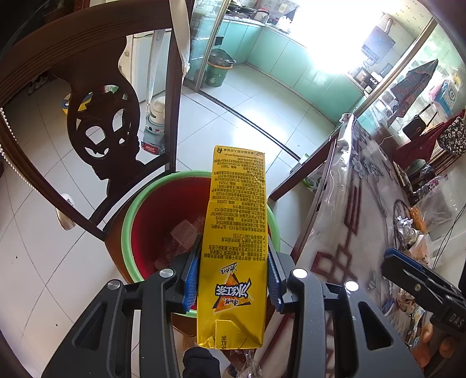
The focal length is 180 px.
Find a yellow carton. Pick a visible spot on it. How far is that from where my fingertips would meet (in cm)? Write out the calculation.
Where the fingertips would meet: pixel (233, 242), depth ≈ 13.1 cm
Yellow carton: pixel (232, 292), depth ≈ 8.4 cm
Ahead = object depth - fingertip depth = 8.4 - 13.1 = -4.7 cm
Right of the fingertips ≈ 0.0 cm
Down from the fingertips ≈ 1.6 cm
Straight-line distance = √(ahead² + right² + down²) = √((-4.7)² + 0.0² + 1.6²) = 5.0 cm
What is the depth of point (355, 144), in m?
0.439
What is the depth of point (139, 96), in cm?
115.1
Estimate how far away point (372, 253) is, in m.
0.263
